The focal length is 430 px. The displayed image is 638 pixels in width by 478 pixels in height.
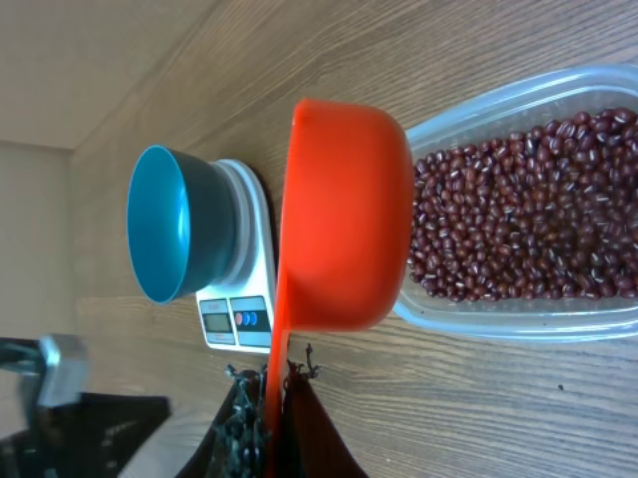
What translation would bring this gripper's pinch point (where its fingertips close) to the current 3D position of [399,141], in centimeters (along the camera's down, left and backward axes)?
(-5.6, -2.6, -0.3)

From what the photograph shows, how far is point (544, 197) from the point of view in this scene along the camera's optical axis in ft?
0.78

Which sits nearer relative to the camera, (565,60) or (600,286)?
(600,286)

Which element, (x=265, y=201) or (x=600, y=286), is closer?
(x=600, y=286)

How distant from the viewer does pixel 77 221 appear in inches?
40.20

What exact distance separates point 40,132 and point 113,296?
389 mm

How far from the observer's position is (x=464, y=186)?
25.8 cm

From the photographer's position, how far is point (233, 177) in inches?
17.66

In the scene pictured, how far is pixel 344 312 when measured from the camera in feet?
0.30

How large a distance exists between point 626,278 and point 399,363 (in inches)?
7.07

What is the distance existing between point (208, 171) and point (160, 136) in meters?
0.29

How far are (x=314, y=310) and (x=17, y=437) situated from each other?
318 millimetres

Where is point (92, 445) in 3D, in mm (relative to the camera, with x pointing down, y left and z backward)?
(153, 167, -304)

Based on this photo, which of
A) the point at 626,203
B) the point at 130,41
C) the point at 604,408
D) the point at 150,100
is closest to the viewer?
the point at 626,203

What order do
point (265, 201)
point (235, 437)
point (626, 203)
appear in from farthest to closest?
point (265, 201), point (626, 203), point (235, 437)

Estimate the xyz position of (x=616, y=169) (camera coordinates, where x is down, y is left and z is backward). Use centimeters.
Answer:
(-3.3, -13.9, -21.3)

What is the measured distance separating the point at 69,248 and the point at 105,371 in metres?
0.36

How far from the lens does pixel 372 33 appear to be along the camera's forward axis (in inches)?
14.21

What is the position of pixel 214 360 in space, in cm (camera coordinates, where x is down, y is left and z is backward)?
(15.9, 13.7, -55.5)

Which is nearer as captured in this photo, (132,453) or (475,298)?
(475,298)

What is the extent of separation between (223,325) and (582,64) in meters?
0.41

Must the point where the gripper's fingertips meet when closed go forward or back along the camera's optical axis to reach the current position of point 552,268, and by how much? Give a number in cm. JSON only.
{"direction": "forward", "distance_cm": 14.2}

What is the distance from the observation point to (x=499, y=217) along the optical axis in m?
0.25

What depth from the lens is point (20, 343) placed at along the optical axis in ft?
0.96

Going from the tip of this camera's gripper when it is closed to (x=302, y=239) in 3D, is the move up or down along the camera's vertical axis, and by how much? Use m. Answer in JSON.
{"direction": "up", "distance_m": 0.034}

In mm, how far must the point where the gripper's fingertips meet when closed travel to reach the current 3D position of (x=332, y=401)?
329

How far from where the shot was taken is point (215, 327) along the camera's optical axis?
1.695ft
